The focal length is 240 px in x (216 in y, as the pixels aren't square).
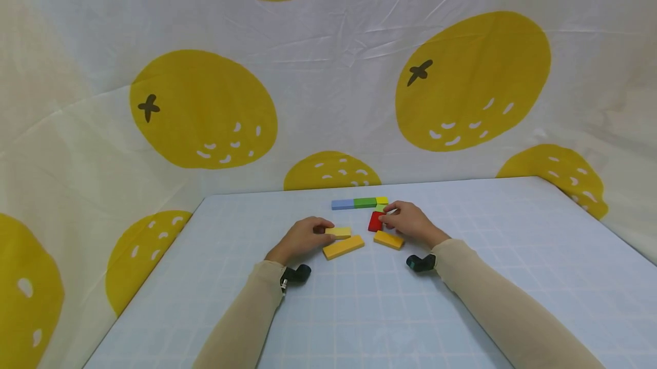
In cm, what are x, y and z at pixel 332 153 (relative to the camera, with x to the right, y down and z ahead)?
(1.0, -9.4, 67.2)

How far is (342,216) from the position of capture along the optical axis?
616mm

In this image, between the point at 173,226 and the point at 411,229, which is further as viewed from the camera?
the point at 173,226

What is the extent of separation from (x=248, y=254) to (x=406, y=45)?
2.024 feet

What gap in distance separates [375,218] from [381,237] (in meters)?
0.06

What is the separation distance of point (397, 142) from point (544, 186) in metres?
0.42

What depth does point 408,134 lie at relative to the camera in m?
0.62

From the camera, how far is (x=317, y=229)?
57.0 centimetres

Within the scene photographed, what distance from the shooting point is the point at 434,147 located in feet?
2.11

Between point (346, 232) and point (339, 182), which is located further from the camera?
point (339, 182)

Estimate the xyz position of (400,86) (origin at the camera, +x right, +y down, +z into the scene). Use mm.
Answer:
(163, -248, 544)

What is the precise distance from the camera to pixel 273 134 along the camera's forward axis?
63.1 centimetres

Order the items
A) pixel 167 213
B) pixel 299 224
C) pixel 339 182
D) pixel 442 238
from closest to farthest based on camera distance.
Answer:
pixel 442 238 < pixel 299 224 < pixel 167 213 < pixel 339 182

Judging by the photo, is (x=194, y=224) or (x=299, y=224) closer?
(x=299, y=224)

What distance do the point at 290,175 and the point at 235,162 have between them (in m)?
0.17

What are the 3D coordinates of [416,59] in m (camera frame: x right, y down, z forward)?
(0.184, -0.295, 0.506)

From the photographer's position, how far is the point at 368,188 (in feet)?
2.33

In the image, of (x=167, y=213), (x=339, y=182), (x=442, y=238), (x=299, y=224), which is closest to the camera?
(x=442, y=238)

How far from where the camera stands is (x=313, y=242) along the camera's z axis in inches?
19.92

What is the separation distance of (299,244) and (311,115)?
1.136 feet

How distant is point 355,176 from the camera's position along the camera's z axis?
0.72m

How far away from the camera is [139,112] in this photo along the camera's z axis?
50.2cm

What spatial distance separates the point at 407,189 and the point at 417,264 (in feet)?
0.96
